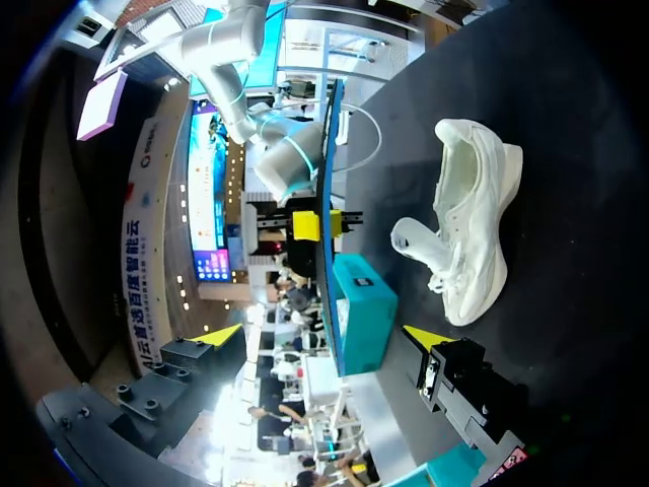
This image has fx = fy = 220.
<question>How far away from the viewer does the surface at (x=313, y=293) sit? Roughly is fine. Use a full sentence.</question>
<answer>The surface at (x=313, y=293) has a depth from the camera of 10ft.</answer>
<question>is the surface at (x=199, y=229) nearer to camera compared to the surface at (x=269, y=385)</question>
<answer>No.</answer>
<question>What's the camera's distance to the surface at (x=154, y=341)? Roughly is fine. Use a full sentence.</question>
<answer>By my estimate, the surface at (x=154, y=341) is 13ft from the camera.</answer>
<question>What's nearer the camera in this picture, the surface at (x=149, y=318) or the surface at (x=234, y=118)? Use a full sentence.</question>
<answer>In the comparison between the surface at (x=149, y=318) and the surface at (x=234, y=118), the closer to the camera is the surface at (x=234, y=118).</answer>
